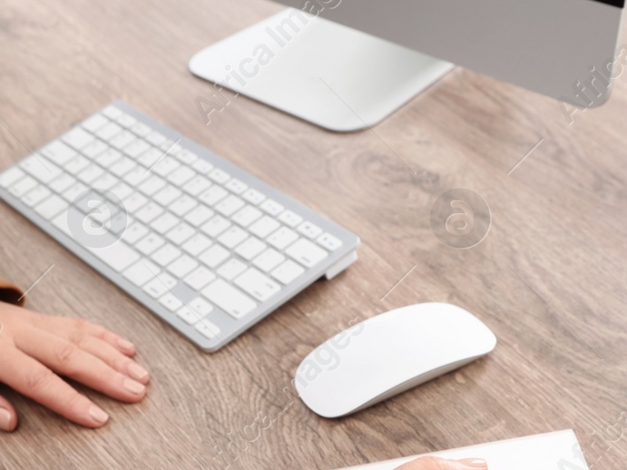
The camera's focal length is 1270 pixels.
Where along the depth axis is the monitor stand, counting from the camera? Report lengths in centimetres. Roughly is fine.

89 cm.

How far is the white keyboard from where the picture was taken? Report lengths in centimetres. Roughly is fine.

77 cm.

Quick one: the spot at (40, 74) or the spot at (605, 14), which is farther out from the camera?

The spot at (40, 74).

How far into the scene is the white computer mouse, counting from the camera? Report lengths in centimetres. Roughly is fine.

67 cm.

